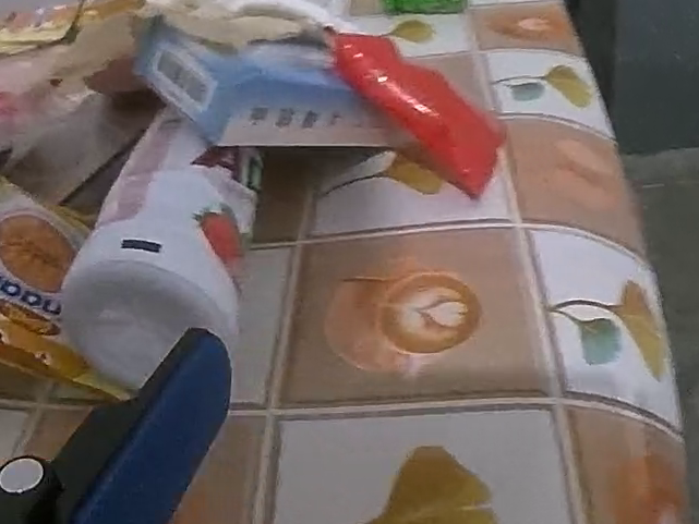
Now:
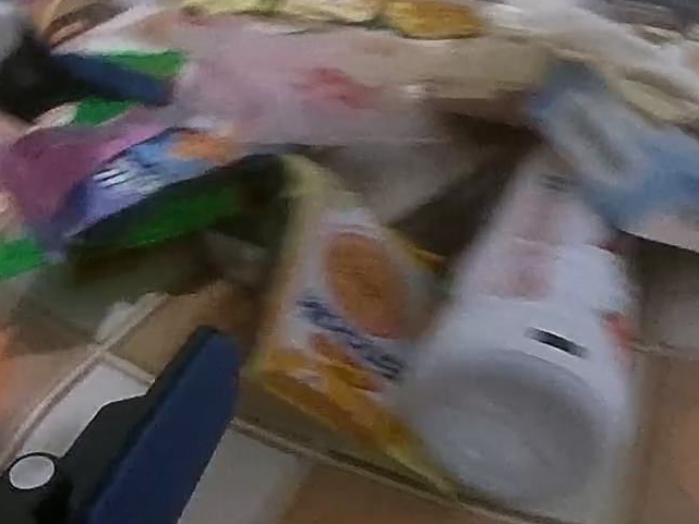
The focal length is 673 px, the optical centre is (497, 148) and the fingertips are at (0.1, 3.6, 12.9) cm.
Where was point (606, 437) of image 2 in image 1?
[215, 316]
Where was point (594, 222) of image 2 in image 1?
[198, 145]
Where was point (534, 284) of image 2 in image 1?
[134, 207]
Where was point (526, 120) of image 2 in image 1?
[140, 80]
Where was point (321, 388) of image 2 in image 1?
[9, 341]
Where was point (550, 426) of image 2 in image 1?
[163, 317]
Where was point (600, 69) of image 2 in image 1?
[173, 17]
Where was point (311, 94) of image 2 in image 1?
out of view
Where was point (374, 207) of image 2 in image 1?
[41, 191]
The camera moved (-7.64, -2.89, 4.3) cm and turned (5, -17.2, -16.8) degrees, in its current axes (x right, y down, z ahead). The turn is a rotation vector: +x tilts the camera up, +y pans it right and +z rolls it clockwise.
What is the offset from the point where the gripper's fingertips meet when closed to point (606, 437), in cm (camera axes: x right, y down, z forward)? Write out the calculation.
Match in image 1: (215, 316)
Lens distortion: too large to triangulate
Estimated depth: about 17.1 cm
Right of the camera: about 3.0 cm
Down from the camera: about 7.9 cm
Offset = (right, down, depth) - fingertips = (3.0, 7.9, 17.1) - (0.1, 3.6, 12.9) = (2.9, 4.3, 4.2) cm
Between the fingers? no
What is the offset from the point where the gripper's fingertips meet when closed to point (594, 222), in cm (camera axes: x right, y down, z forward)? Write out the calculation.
Match in image 1: (198, 145)
Lens distortion: too large to triangulate
Estimated depth: about 24.0 cm
Right of the camera = (x - centre x) * depth / focal length = (594 - 497) * 24.0 / 673 = 3.5 cm
Down from the camera = (y - centre y) * depth / focal length = (222 - 148) * 24.0 / 673 = 2.6 cm
Offset = (right, down, depth) - fingertips = (3.5, 2.6, 24.0) - (0.1, 3.6, 12.9) = (3.4, -1.0, 11.1) cm
Between the fingers? no
